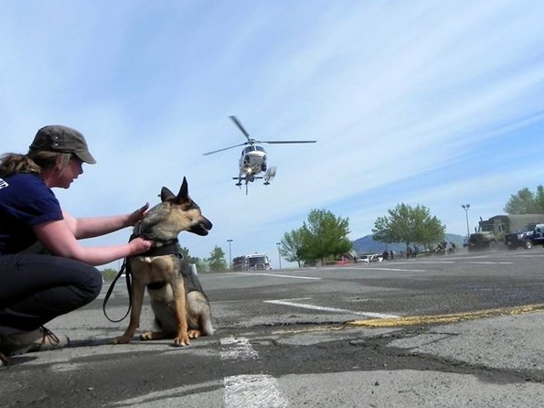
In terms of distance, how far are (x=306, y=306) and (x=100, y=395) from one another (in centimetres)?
417

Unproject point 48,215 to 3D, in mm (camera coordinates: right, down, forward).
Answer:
(-1353, 70, 3282)

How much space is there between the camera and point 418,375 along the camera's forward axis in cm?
273

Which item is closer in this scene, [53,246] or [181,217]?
[53,246]

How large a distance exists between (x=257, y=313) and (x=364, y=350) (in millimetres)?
2886

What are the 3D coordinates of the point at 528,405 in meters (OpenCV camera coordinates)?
(1.04, 0.82, 2.23)

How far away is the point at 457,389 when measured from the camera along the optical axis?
2.48 m

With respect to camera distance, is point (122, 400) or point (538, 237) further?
point (538, 237)

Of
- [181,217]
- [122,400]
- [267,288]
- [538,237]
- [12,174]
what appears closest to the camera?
[122,400]

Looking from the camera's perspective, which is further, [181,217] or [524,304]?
[524,304]

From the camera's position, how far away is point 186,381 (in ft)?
9.29

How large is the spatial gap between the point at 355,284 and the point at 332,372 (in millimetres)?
7082

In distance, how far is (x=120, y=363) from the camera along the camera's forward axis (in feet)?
11.3

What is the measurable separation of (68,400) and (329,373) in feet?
4.30

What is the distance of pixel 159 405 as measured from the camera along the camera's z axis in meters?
2.43

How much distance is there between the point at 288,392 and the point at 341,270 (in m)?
15.2

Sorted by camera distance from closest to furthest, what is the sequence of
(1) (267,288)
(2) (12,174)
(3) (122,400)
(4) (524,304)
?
(3) (122,400) < (2) (12,174) < (4) (524,304) < (1) (267,288)

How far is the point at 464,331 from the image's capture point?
376cm

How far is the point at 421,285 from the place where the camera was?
8.88 m

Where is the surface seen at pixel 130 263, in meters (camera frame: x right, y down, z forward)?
(-1.16, 0.49, 4.43)

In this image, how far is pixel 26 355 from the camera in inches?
157

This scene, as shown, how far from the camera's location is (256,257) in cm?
5730

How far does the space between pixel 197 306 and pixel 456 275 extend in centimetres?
725
